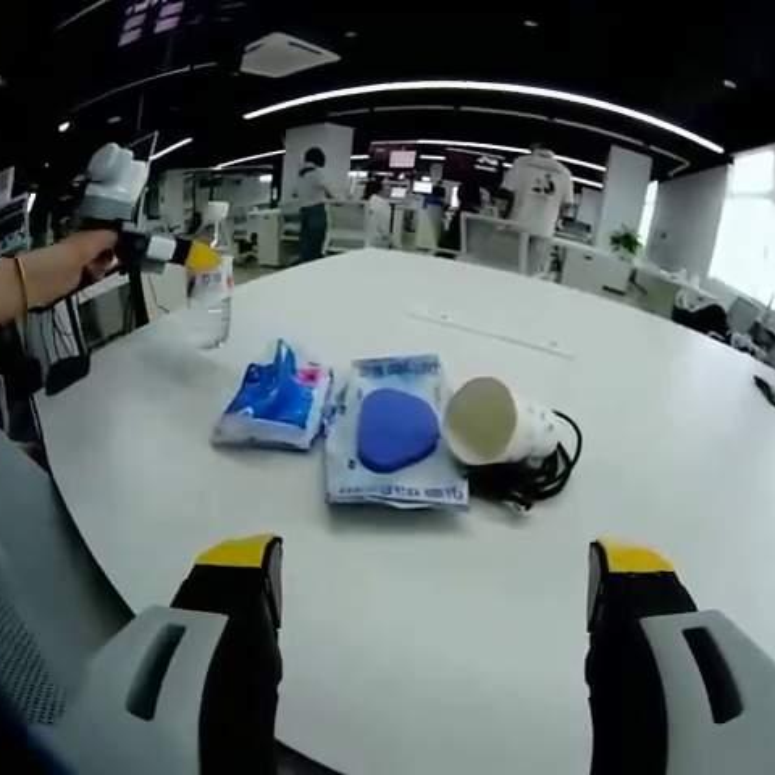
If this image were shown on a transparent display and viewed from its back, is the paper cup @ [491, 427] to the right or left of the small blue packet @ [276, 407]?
Left
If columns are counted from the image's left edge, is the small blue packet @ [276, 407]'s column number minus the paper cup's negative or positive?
Negative
